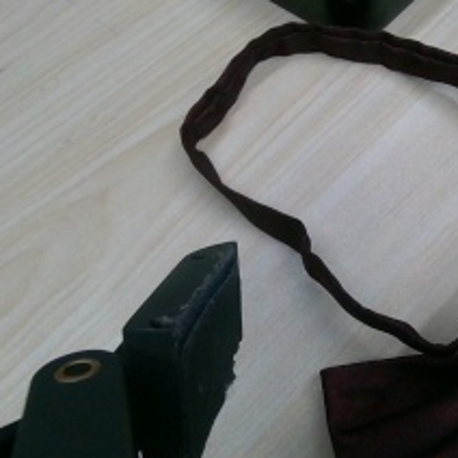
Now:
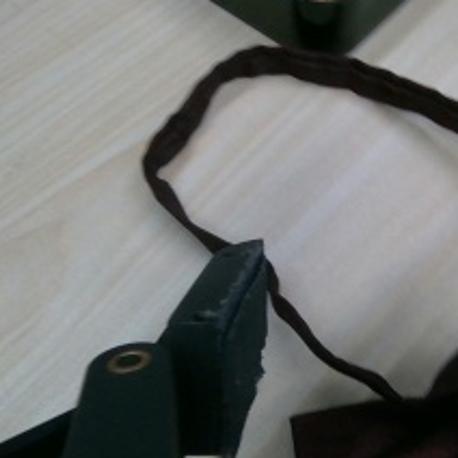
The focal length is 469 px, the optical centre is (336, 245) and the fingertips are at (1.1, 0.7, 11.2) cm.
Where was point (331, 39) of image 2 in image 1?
[361, 15]
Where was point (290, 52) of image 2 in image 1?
[321, 28]
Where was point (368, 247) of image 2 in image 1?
[398, 211]
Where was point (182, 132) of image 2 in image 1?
[219, 107]
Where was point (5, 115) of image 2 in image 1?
[57, 97]
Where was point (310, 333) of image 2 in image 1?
[342, 291]
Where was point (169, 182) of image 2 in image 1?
[206, 153]
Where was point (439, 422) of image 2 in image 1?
out of view
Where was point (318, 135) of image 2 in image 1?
[350, 107]
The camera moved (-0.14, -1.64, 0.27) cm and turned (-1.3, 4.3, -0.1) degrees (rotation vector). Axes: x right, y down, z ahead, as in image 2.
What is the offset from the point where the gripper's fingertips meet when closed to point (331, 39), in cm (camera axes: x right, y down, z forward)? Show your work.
Match in image 1: (361, 15)
Lens distortion: small
Corrected for the turn = (361, 15) rotated by (1.3, -4.3, 0.1) degrees = (326, 2)
Disparity in y = 2 - 39 = -37 px
Pixels from centre = 2 - 245 = -243 px
Depth = (focal length · move down - pixels from centre · move ahead) / disparity = (469 · (-1.64) - (-243) · 0.27) / (-37) = (-769.16 - (-65.61)) / (-37) = -703.55 / (-37) = 19.0 cm
Right of the camera = (x - centre x) · depth / focal length = (331 - 336) · 19.0 / 469 = -0.2 cm
Down from the camera = (y - centre y) · depth / focal length = (39 - 245) · 19.0 / 469 = -8.3 cm
Offset = (right, down, depth) - fingertips = (-0.2, -8.3, 19.0) - (1.1, 0.7, 11.2) = (-1.3, -9.0, 7.8) cm
Would closing now pinch that exact spot? no
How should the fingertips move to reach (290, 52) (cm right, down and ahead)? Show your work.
Match in image 1: (321, 28)
Lens distortion: small
Corrected for the turn = (321, 28) rotated by (1.3, -4.3, 0.1) degrees = (286, 14)
Disparity in y = 14 - 52 = -38 px
Pixels from centre = 14 - 245 = -231 px
Depth = (focal length · move down - pixels from centre · move ahead) / disparity = (469 · (-1.64) - (-231) · 0.27) / (-38) = (-769.16 - (-62.37)) / (-38) = -706.79 / (-38) = 18.6 cm
Right of the camera = (x - centre x) · depth / focal length = (290 - 336) · 18.6 / 469 = -1.8 cm
Down from the camera = (y - centre y) · depth / focal length = (52 - 245) · 18.6 / 469 = -7.7 cm
Offset = (right, down, depth) - fingertips = (-1.8, -7.7, 18.6) - (1.1, 0.7, 11.2) = (-2.9, -8.4, 7.4) cm
Would closing now pinch that exact spot? no
